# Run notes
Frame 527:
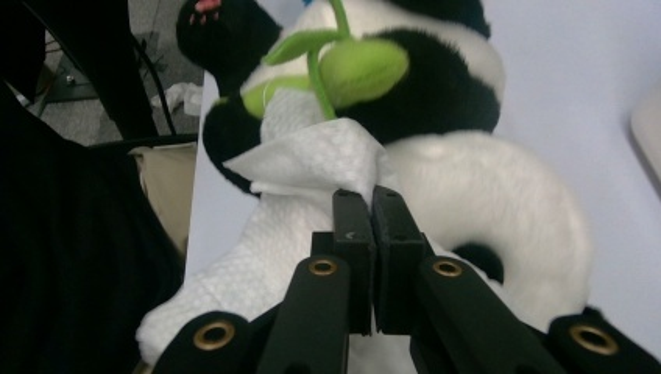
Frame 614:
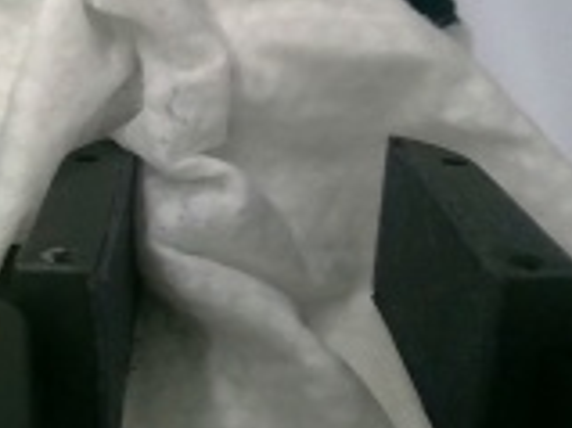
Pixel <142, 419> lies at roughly 10 cm from the camera.
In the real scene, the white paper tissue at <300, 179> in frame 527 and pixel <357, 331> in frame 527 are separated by 5 cm, point to point.
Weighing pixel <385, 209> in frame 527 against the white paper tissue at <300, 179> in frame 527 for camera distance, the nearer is pixel <385, 209> in frame 527.
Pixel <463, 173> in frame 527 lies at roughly 11 cm from the camera.
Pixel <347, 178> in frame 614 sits 12 cm from the camera.
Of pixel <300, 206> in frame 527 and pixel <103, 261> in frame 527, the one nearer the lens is pixel <300, 206> in frame 527.
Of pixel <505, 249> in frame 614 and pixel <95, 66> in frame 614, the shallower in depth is pixel <505, 249> in frame 614.
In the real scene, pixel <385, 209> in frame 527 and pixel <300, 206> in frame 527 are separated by 4 cm, point to point.
